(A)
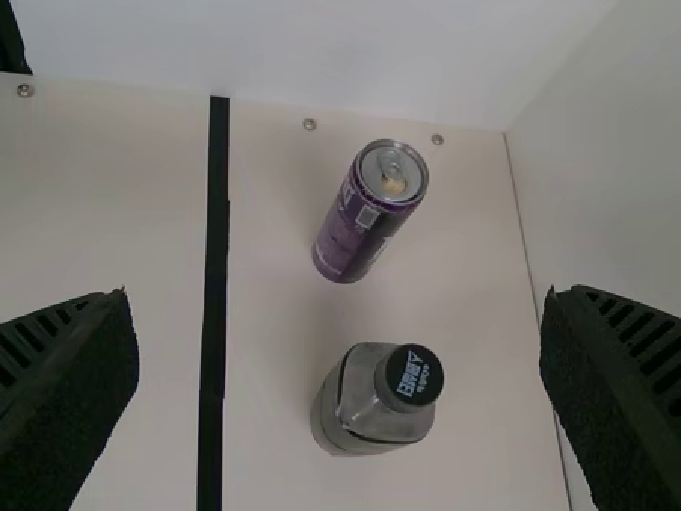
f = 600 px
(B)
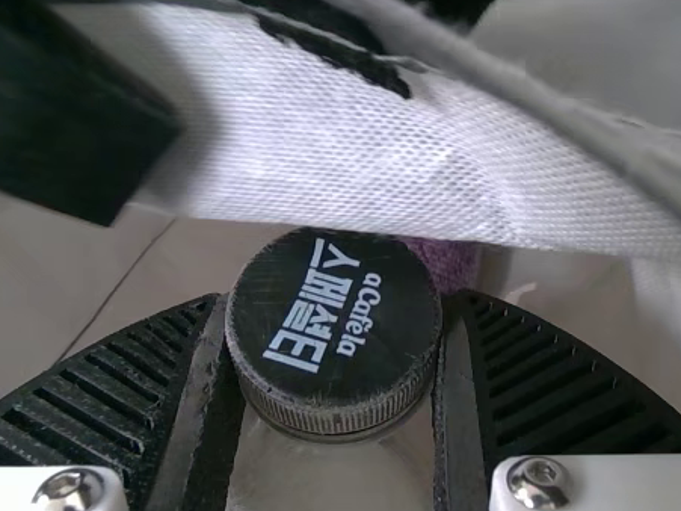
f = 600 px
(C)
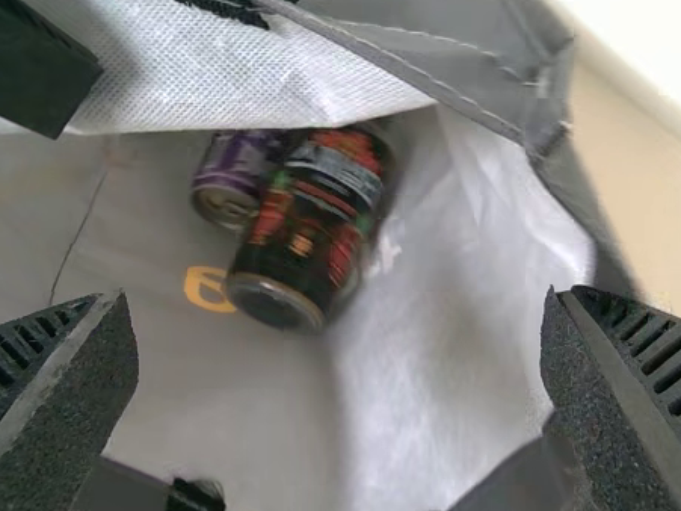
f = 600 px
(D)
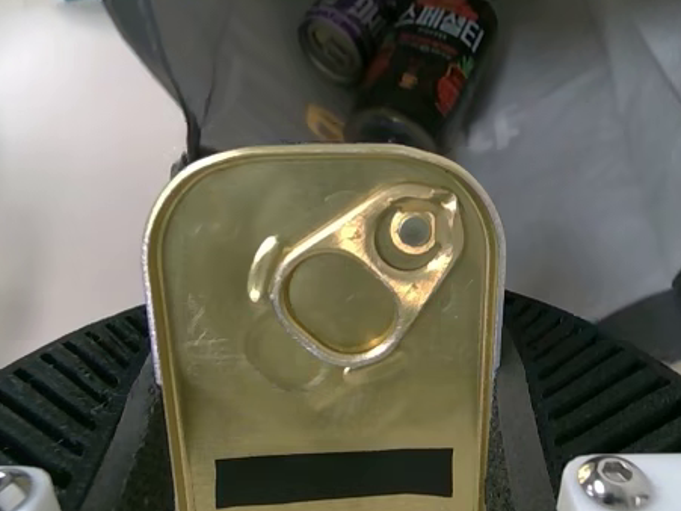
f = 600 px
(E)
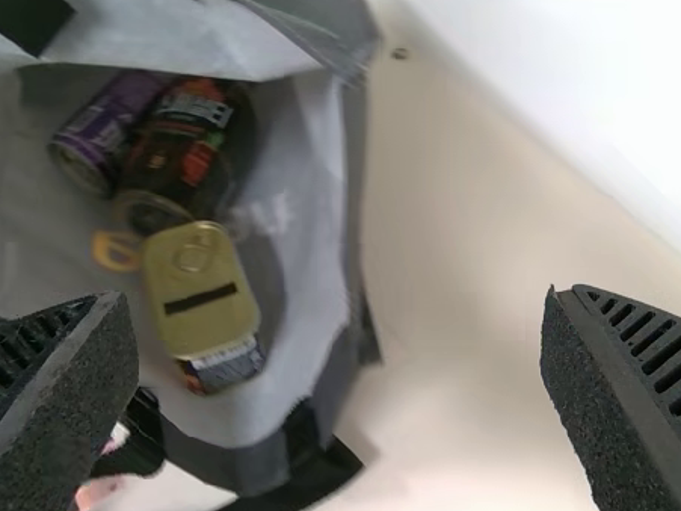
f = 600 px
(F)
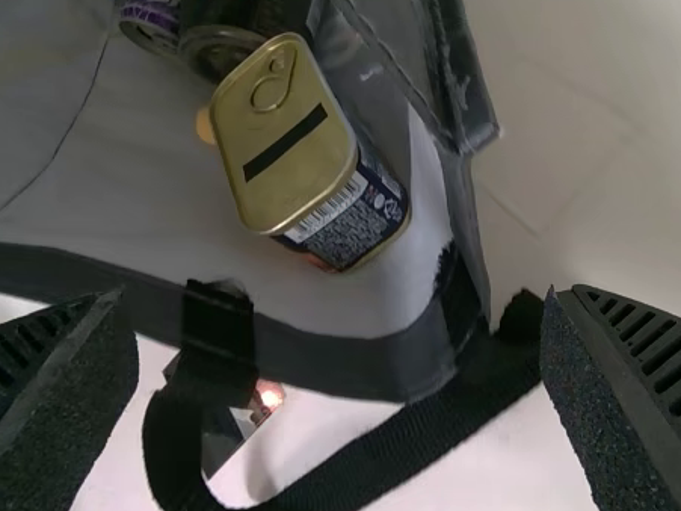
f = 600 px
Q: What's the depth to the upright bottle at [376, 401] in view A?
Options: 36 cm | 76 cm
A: 36 cm
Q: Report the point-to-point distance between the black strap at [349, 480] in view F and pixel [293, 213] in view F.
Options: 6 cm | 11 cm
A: 11 cm
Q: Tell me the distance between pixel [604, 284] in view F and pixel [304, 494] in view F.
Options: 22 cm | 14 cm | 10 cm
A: 14 cm
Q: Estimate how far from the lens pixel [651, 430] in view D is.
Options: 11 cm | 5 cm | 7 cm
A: 7 cm
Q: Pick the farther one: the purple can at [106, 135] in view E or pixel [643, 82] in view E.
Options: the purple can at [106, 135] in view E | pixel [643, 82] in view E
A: the purple can at [106, 135] in view E
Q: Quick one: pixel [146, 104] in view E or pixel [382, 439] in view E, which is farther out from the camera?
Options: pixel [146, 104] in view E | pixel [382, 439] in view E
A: pixel [146, 104] in view E
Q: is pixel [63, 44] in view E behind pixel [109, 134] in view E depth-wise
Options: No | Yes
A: No
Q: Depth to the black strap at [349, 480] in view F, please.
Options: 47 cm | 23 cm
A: 23 cm
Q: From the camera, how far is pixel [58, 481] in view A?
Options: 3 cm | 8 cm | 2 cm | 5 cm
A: 8 cm
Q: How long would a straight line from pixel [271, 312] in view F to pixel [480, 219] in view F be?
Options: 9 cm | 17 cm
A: 9 cm
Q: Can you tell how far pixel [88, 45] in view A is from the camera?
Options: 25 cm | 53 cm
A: 53 cm
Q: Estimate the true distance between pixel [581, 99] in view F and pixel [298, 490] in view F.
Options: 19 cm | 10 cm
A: 19 cm
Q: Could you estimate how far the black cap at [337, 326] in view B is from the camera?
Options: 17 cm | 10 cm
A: 10 cm
